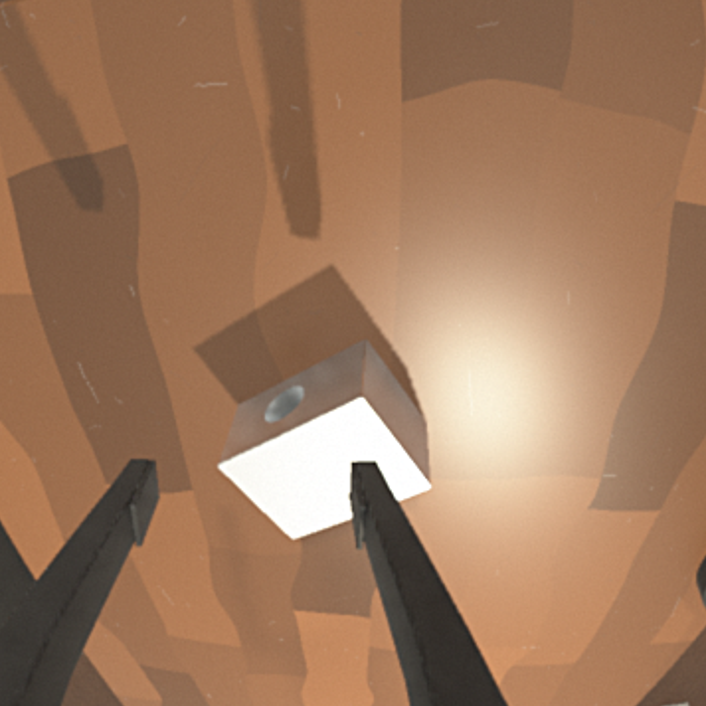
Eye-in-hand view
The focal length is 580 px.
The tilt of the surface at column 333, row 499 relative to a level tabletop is 0 deg.
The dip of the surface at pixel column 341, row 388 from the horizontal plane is 90 deg.
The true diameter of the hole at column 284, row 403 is 20 mm.
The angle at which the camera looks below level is 57 deg.
